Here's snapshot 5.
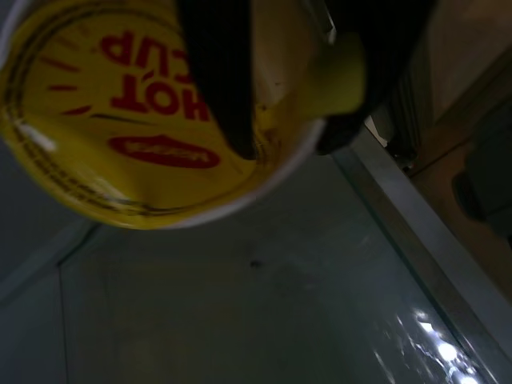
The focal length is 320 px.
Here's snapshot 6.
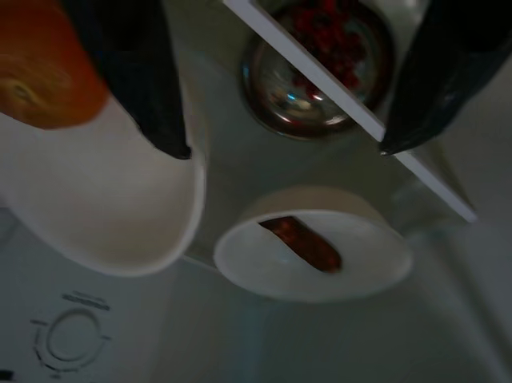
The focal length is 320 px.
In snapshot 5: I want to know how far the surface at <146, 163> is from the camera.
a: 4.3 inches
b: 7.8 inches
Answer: a
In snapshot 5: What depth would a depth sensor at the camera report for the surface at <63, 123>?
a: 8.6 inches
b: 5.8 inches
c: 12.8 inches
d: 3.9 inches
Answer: d
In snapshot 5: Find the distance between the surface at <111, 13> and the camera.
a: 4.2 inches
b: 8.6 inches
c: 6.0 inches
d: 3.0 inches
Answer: a
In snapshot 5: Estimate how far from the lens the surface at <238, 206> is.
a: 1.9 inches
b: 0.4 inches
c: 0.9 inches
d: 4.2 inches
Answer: d
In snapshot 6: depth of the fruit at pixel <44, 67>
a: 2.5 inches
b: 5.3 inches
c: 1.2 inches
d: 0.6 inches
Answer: b
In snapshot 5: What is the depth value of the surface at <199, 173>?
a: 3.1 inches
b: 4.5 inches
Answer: b
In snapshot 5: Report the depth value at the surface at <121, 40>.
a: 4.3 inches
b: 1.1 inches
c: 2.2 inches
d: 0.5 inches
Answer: a
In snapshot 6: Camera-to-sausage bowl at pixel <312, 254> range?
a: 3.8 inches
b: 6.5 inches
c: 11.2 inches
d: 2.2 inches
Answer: c
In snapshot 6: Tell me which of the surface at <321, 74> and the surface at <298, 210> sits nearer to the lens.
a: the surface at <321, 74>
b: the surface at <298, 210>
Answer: a
